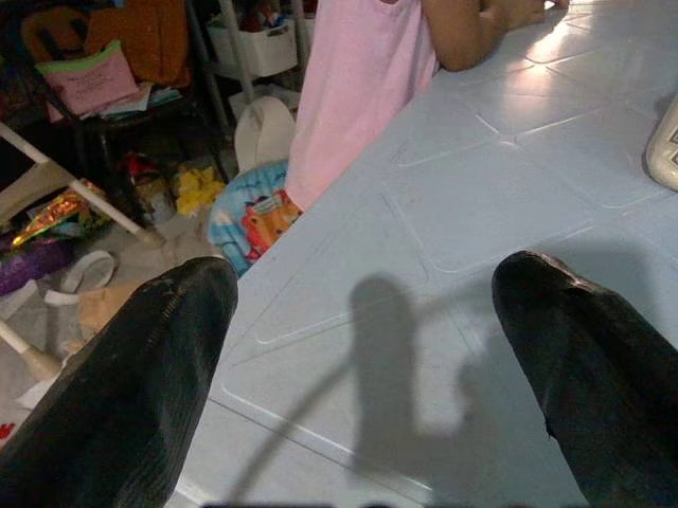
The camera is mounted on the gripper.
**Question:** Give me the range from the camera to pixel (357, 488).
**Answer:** 14.4 cm.

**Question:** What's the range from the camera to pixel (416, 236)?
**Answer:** 24.1 cm.

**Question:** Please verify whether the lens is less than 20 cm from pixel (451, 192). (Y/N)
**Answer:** N.

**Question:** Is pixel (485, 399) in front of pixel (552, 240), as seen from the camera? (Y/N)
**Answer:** Y.

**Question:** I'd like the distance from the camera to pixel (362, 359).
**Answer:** 18.1 cm.

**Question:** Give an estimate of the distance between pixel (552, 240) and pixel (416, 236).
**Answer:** 7.3 cm.

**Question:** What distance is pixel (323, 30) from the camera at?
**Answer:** 45.4 cm.

